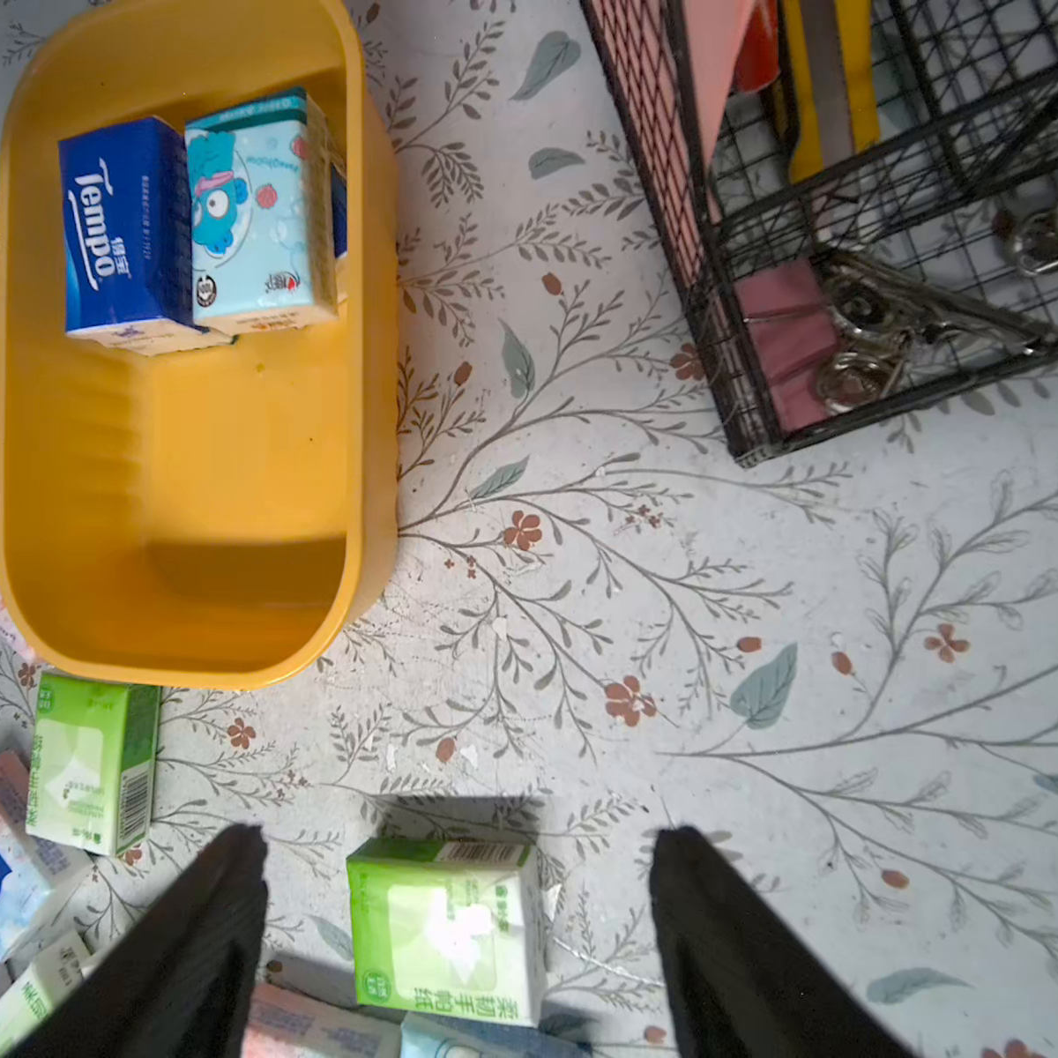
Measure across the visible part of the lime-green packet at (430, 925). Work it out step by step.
Actual size ≈ 7.6 cm
Edge pixels: (351, 923), (543, 929)
Size in pixels = √((543 − 351)² + (929 − 923)²) = 192 px
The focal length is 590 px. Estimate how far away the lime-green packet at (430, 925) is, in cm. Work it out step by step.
Distance = focal length × actual size ÷ size in pixels = 590 × 7.6 ÷ 192 = 23.4 cm
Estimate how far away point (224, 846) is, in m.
0.09
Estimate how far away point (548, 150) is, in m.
0.25
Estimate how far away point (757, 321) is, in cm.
20.2
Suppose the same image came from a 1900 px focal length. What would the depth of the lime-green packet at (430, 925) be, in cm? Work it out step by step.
Distance = focal length × actual size ÷ size in pixels = 1900 × 7.6 ÷ 192 = 75.2 cm
